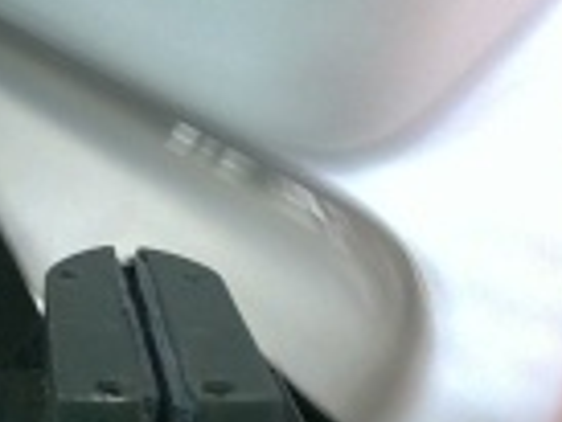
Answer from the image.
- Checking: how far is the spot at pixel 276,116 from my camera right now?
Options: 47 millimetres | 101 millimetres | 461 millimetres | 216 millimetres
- 216 millimetres
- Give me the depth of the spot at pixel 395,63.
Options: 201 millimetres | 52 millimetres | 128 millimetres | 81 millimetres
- 201 millimetres
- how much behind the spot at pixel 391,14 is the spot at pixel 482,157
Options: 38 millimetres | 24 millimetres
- 38 millimetres
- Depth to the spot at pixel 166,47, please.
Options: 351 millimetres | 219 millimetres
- 219 millimetres
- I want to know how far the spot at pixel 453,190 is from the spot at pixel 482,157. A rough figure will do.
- 12 millimetres
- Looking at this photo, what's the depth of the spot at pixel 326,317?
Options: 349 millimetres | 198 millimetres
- 198 millimetres
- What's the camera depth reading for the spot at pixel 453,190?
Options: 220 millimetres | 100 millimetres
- 220 millimetres
